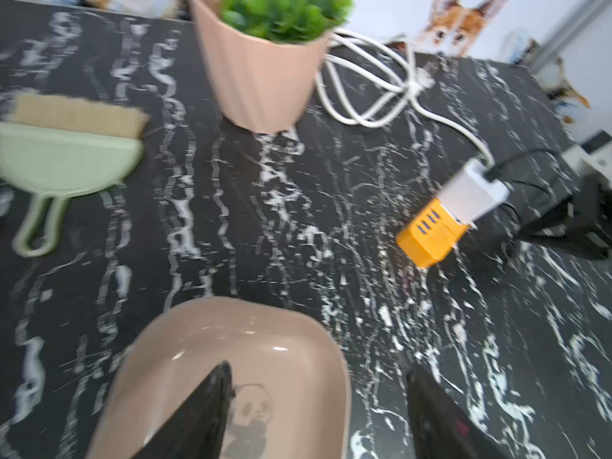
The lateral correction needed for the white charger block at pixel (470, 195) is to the right.
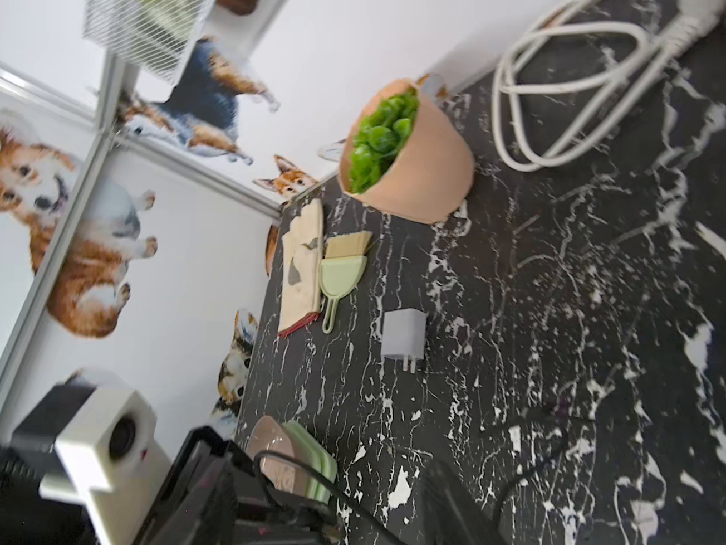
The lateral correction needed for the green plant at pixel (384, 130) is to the right.
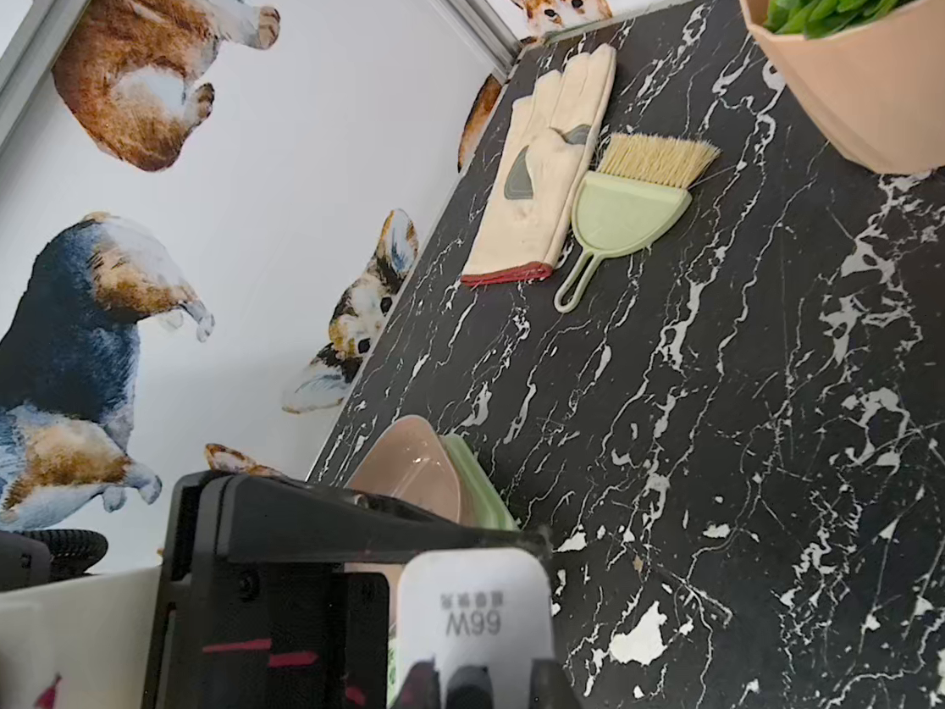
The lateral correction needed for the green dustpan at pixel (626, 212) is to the right.
